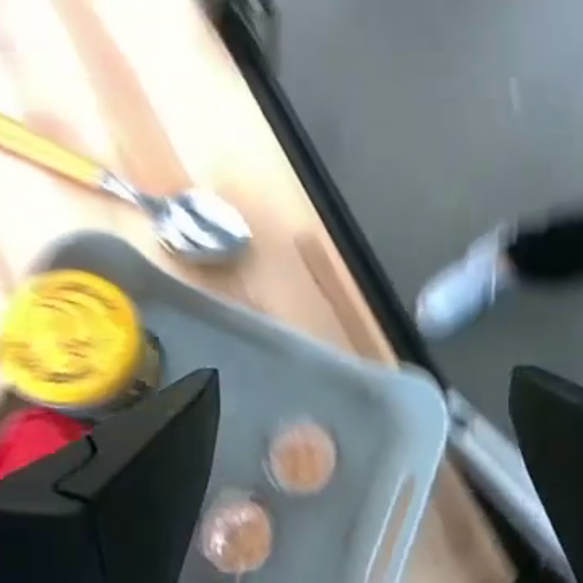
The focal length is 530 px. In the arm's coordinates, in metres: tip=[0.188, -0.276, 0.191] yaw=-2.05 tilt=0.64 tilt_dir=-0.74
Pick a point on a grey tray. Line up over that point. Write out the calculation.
Grey tray: pixel (290, 379)
Where the gripper would land: (271, 421)
Error right in the image ≈ 0.011 m
Error up in the image ≈ 0.024 m
Image right, in the arm's axes = (cos(yaw), sin(yaw)) = (cos(-2.05), sin(-2.05)) = (-0.461, -0.887)
Image up, in the arm's axes = (-sin(yaw), cos(yaw)) = (0.887, -0.461)
Move = error right × image right + error up × image up = 0.011 × (-0.461, -0.887) + 0.024 × (0.887, -0.461) = (0.016, -0.021) m
Goal = tip + move = (0.188, -0.276) + (0.016, -0.021) = (0.204, -0.297) m
Length of the move = √(0.016² + (-0.021)²) = 0.026 m
Lined up already (within 0.02 m)? 0.026 ≥ 0.02, so no
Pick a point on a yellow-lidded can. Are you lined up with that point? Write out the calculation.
Yellow-lidded can: pixel (75, 353)
Where the gripper would land: (271, 421)
Error right in the image ≈ -0.081 m
Error up in the image ≈ 0.019 m
Image right, in the arm's axes = (cos(yaw), sin(yaw)) = (cos(-2.05), sin(-2.05)) = (-0.461, -0.887)
Image up, in the arm's axes = (-sin(yaw), cos(yaw)) = (0.887, -0.461)
Move = error right × image right + error up × image up = -0.081 × (-0.461, -0.887) + 0.019 × (0.887, -0.461) = (0.054, 0.063) m
Goal = tip + move = (0.188, -0.276) + (0.054, 0.063) = (0.242, -0.213) m
Length of the move = √(0.054² + 0.063²) = 0.083 m
Lined up (within 0.02 m)? 0.083 ≥ 0.02, so no
